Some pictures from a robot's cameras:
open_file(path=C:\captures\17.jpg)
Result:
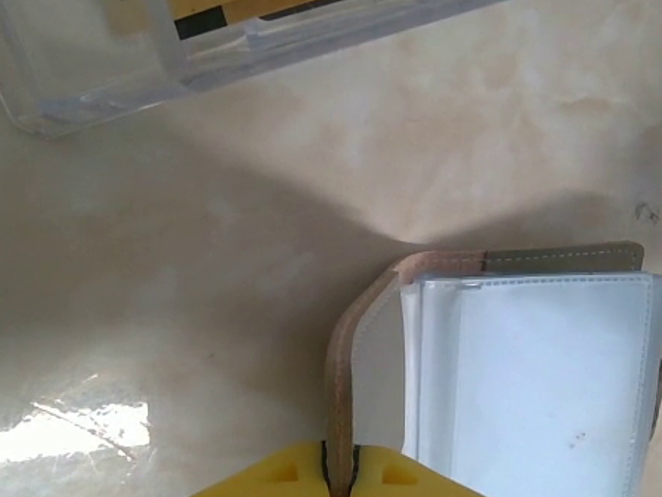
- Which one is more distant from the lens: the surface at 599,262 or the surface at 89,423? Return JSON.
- {"value": "surface at 599,262"}
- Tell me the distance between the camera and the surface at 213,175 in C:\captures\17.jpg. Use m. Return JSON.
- {"value_m": 0.121}
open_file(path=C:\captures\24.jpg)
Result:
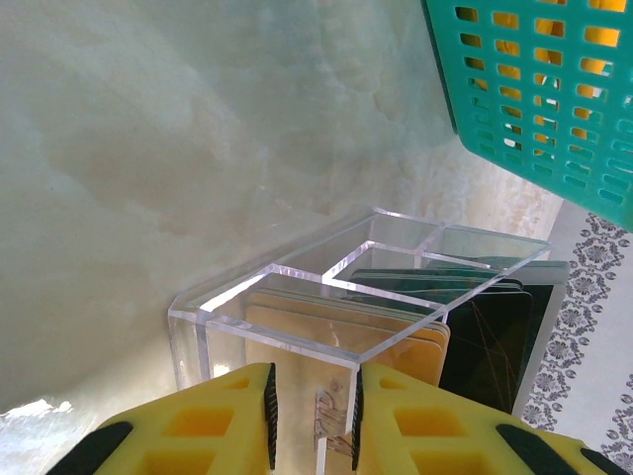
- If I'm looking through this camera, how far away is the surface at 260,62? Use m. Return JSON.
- {"value_m": 0.097}
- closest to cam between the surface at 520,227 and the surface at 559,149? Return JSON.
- {"value": "surface at 559,149"}
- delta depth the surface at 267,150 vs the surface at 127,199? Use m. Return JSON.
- {"value_m": 0.026}
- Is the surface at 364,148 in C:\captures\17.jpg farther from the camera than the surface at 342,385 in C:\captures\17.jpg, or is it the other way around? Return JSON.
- {"value": "surface at 364,148 in C:\\captures\\17.jpg"}
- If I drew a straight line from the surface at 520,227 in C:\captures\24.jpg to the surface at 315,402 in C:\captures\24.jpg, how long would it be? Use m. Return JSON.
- {"value_m": 0.406}
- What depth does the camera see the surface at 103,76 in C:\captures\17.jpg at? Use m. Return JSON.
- {"value_m": 0.107}
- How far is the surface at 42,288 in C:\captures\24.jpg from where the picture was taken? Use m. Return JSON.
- {"value_m": 0.075}
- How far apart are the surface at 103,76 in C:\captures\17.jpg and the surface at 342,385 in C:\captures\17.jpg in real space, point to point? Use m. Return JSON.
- {"value_m": 0.070}
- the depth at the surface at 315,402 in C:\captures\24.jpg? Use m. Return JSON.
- {"value_m": 0.101}
